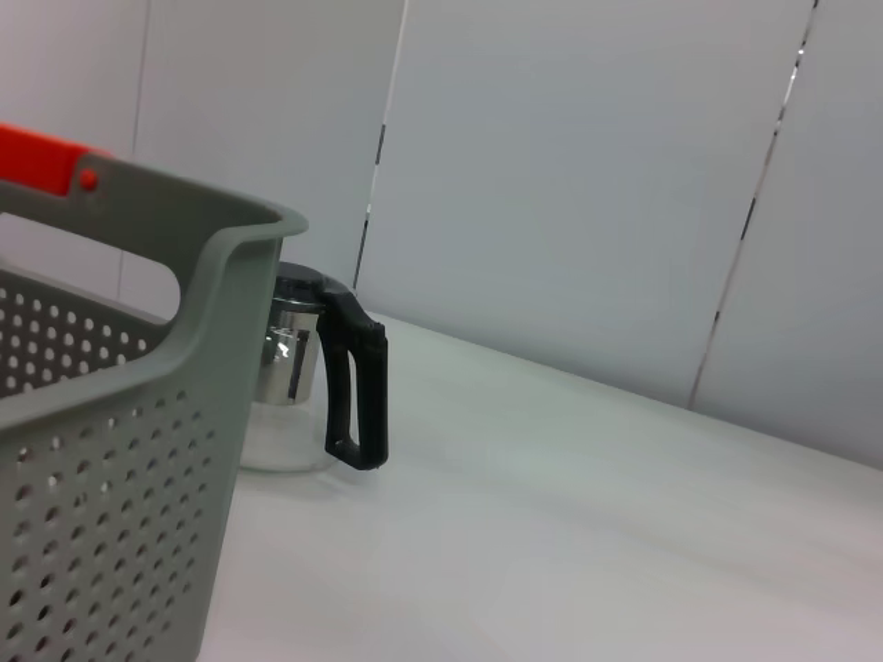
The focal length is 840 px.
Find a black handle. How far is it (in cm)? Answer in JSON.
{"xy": [348, 331], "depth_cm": 49.6}
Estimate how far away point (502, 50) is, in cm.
85.6
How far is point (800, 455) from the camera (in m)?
0.791
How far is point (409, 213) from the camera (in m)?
0.927
